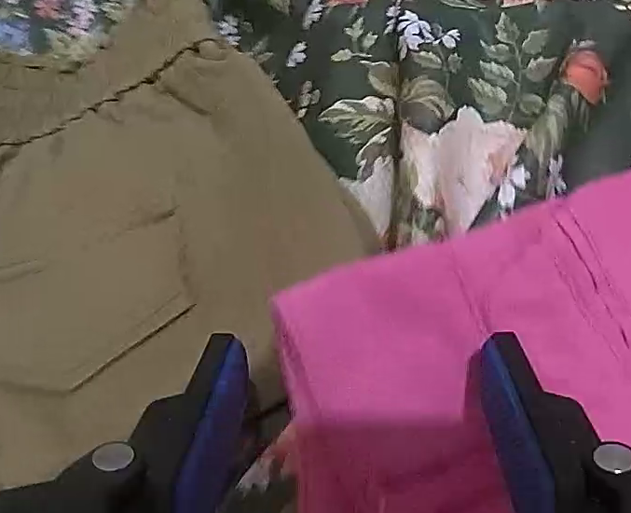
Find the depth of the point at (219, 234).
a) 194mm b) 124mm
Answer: a
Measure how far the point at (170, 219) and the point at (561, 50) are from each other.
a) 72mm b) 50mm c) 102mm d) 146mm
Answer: d
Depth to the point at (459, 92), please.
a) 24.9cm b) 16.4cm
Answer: b
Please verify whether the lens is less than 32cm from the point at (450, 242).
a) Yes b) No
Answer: a
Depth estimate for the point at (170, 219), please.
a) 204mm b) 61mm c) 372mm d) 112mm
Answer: a
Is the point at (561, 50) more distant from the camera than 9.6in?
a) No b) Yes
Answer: a
